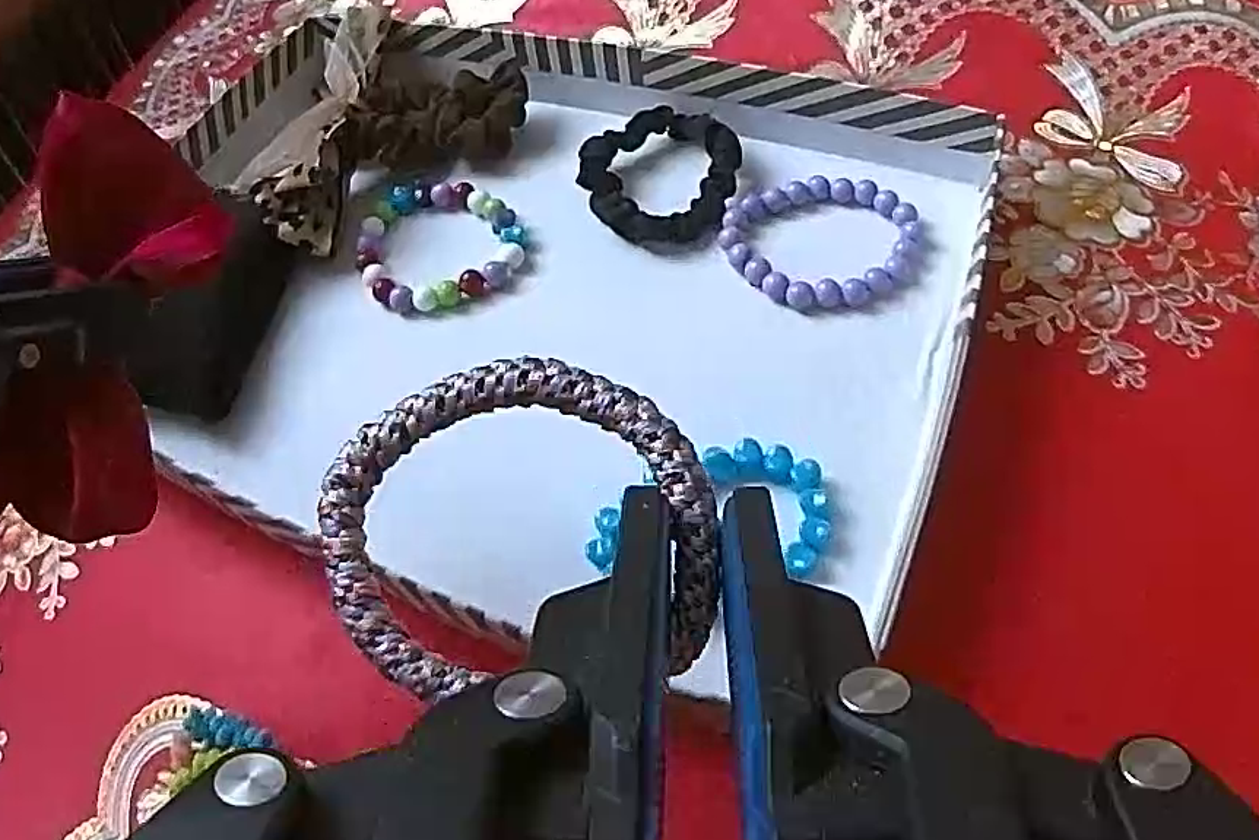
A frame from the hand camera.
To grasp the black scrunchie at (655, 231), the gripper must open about 61 millimeters.
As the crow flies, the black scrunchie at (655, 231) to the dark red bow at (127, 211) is 185 millimeters.
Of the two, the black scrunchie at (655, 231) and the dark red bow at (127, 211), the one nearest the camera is the dark red bow.
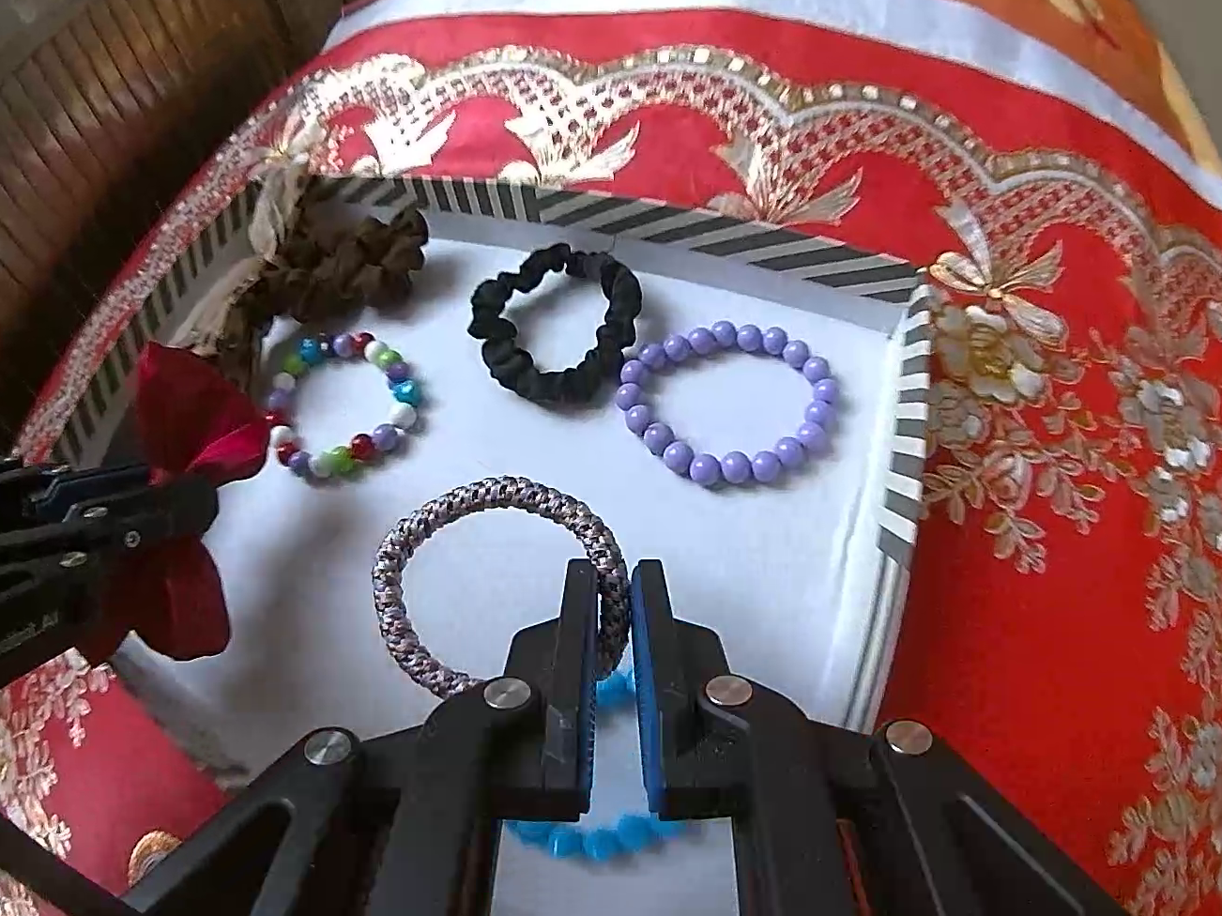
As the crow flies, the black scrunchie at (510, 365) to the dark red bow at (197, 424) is 111 millimeters.
